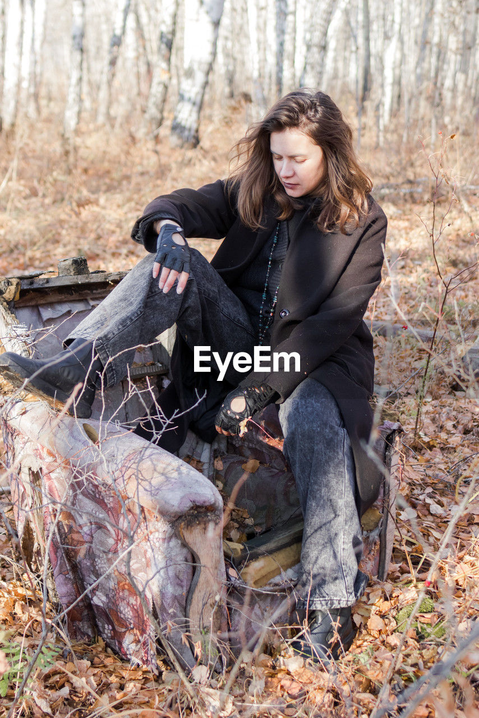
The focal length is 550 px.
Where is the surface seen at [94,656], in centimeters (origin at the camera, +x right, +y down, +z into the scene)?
(-58, 118, 218)

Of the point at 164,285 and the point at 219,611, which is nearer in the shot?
the point at 219,611

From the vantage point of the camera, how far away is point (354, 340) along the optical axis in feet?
8.52

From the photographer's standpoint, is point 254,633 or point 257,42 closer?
point 254,633

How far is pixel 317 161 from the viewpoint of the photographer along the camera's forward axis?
259cm

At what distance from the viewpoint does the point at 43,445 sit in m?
2.12

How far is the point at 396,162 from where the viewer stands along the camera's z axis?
9922 mm

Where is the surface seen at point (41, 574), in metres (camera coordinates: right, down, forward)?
(-0.87, 0.95, 2.42)

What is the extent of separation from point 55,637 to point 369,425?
1551 mm

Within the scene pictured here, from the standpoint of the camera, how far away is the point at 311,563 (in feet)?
7.02

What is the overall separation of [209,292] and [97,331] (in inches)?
25.5

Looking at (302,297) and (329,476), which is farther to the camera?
(302,297)

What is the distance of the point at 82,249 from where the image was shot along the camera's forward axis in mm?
7379

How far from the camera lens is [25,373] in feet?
6.58

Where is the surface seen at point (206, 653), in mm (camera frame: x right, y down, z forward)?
(-119, 1052, 1962)

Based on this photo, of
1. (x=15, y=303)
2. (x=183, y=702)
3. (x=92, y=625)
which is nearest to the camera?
(x=183, y=702)

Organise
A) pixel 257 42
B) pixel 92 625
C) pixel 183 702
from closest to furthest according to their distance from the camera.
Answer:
1. pixel 183 702
2. pixel 92 625
3. pixel 257 42

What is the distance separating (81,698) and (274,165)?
95.6 inches

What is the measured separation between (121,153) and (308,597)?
418 inches

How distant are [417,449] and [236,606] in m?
1.94

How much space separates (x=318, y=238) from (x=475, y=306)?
235 cm

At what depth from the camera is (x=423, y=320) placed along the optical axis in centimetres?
520

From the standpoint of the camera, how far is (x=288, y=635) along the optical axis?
2.20 meters
